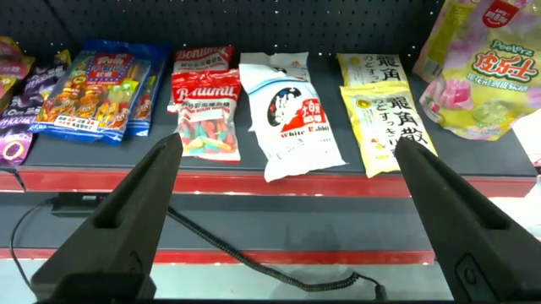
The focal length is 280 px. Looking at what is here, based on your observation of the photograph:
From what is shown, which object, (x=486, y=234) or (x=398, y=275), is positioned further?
(x=398, y=275)

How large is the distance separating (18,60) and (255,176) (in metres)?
0.571

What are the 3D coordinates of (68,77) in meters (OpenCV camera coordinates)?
(-0.369, -0.149, 0.505)

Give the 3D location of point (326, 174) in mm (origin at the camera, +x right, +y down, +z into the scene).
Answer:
(90, 25, 443)

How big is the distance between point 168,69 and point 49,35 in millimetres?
249

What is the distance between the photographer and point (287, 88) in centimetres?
45.4

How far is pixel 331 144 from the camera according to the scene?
0.447 metres

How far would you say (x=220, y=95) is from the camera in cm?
49.0

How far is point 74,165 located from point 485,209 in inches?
20.73

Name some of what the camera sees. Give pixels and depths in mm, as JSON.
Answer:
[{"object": "snack bags", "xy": [297, 110], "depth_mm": 452}]

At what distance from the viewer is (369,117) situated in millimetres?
481

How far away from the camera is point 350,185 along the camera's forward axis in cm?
45.6

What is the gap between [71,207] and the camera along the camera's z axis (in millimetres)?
803

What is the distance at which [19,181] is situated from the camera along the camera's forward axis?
1.537 feet

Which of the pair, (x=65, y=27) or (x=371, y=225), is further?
(x=371, y=225)

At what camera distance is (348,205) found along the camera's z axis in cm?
81.2

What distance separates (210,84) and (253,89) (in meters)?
0.094

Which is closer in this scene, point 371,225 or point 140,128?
point 140,128
